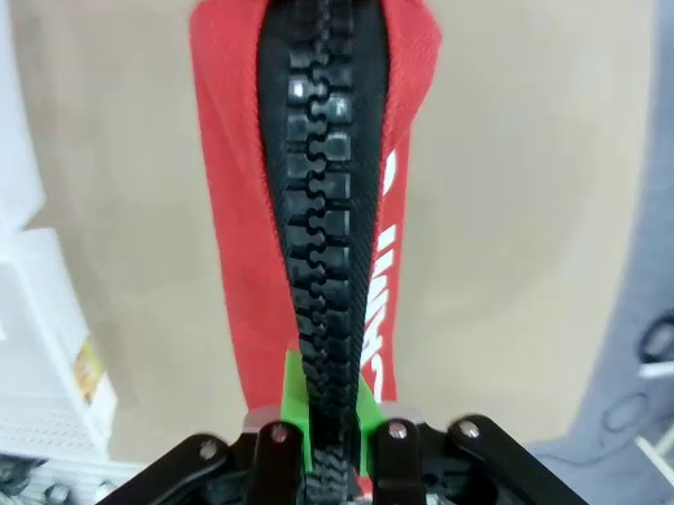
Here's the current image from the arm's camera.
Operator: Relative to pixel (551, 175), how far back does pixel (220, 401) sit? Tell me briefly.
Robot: Looks like 0.081 meters.
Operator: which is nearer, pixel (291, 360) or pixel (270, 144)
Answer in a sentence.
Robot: Pretty sure it's pixel (270, 144).
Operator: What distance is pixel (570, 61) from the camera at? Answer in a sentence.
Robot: The camera is 0.303 meters from pixel (570, 61).
